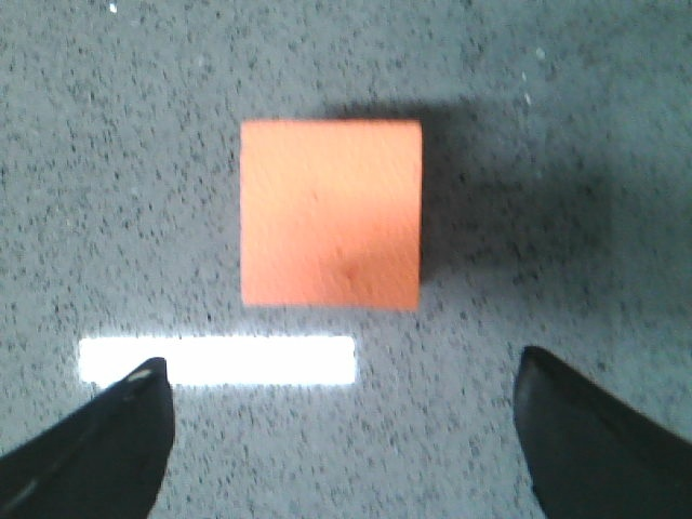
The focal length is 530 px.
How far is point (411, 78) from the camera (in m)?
0.232
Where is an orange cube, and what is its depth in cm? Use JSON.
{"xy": [330, 188], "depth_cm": 17.6}
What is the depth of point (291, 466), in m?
0.242
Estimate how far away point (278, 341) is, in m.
0.241
